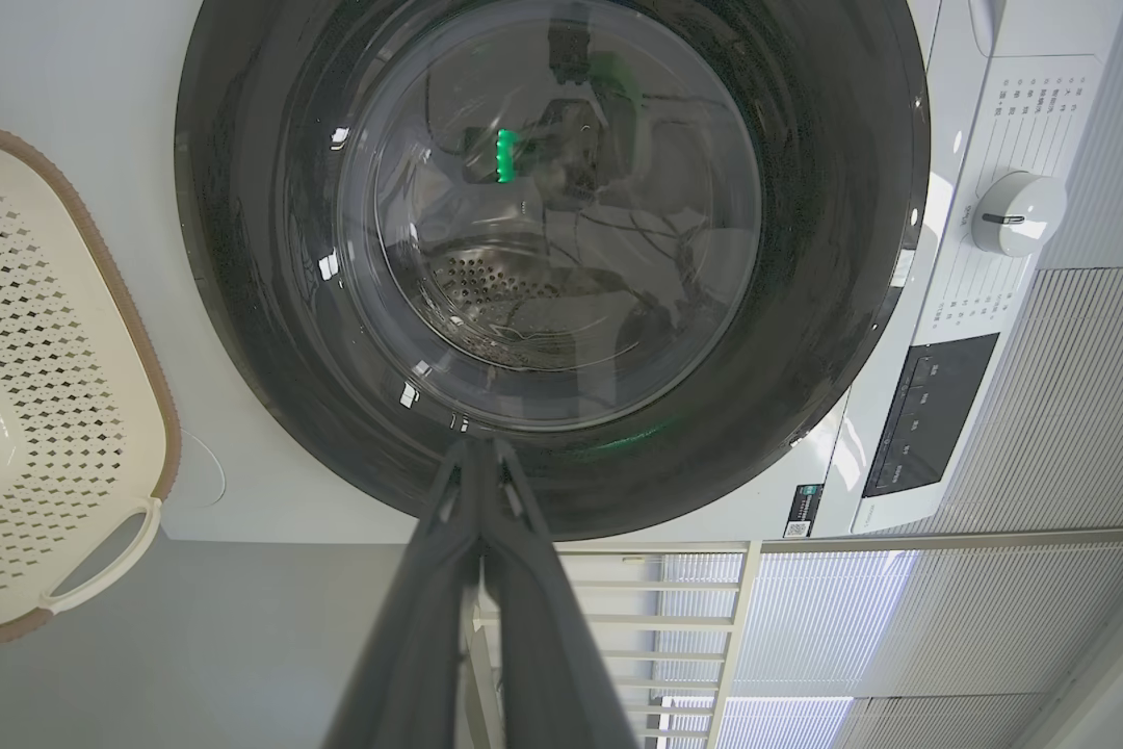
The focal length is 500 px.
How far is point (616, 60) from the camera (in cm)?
29.9
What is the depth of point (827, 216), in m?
0.286
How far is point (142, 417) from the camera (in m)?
0.406
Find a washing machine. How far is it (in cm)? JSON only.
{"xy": [626, 235], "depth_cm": 35.5}
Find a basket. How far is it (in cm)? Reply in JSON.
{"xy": [7, 435], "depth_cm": 39.7}
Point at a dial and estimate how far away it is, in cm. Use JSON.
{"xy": [1023, 204], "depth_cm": 27.7}
